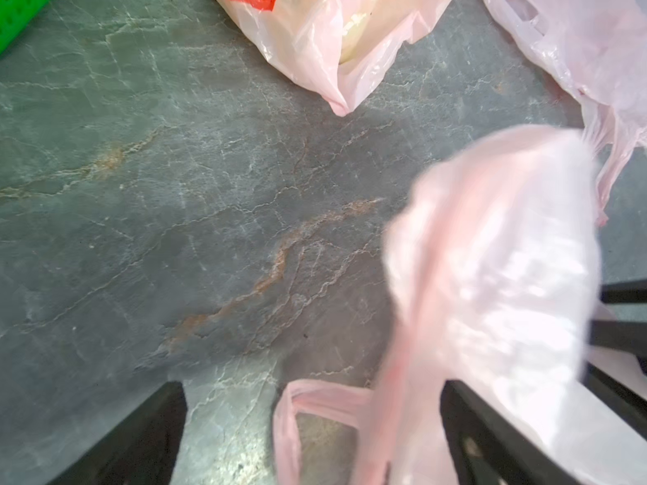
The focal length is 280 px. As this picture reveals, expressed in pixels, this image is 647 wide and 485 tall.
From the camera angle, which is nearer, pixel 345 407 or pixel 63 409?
pixel 63 409

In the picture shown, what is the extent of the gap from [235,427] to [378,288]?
12.5 cm

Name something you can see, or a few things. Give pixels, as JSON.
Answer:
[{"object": "bag", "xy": [500, 274]}]

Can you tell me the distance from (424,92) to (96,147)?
269 mm

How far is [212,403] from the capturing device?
15.3 cm

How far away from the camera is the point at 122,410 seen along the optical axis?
13.6cm

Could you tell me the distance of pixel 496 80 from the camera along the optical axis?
32.4cm

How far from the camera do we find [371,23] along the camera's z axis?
6.86 inches

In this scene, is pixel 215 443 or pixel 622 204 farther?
pixel 622 204

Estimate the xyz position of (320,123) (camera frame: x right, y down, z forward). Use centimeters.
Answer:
(-0.3, -8.7, 21.6)

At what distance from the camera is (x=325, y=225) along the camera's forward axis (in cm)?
20.2

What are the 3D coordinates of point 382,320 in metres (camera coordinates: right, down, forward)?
(0.043, 0.054, 0.209)

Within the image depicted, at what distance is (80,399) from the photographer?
0.13 meters

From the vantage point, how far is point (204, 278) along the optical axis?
16.3 cm

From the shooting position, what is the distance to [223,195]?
17.6cm

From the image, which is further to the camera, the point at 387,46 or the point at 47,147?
the point at 387,46

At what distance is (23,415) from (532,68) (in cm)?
54.1

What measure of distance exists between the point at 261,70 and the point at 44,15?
127 millimetres
